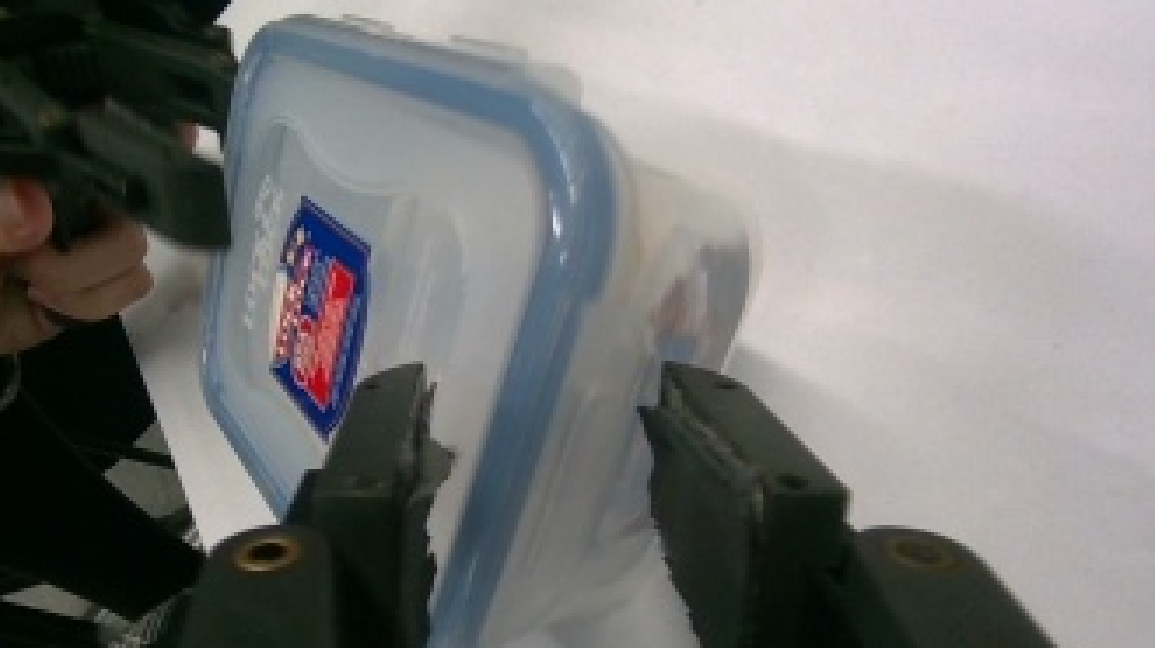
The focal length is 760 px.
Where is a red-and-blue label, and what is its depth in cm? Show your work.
Location: (327, 253)
Opposite edges: (310, 417), (330, 218)
Span in pixels = sqrt((330 - 310)^2 + (417 - 218)^2) = 200 px
Real span: about 4.2 cm
Distance = focal length * real span / span in pixels = 760 * 4.2 / 200 = 16.0 cm
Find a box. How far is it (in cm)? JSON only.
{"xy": [460, 243], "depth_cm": 10.8}
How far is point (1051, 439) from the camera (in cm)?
11.6
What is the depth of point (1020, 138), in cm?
13.9
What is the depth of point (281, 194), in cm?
17.2
